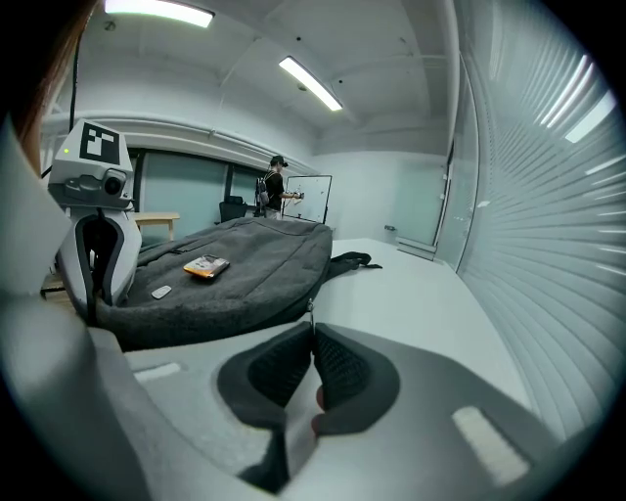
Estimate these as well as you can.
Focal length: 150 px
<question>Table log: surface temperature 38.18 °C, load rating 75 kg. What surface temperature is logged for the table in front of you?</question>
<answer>The table's logged surface temperature is 38.18 °C.</answer>
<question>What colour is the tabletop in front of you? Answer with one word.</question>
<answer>White</answer>
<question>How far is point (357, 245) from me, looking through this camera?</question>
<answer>0.73 m</answer>
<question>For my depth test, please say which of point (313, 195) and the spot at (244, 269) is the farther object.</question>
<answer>point (313, 195)</answer>
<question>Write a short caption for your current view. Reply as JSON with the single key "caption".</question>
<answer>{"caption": "Grippers at a table with a dark fabric item, while a person stands by a whiteboard"}</answer>
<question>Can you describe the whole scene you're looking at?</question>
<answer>You're looking across a table in a bright room, with a large dark fabric item lying on it and a small packet and a little pale object on top. Another gripper with a camera and a square marker stands on the left, and slatted blinds run along the right. In the background, a person in a cap stands near a whiteboard under ceiling lights.</answer>
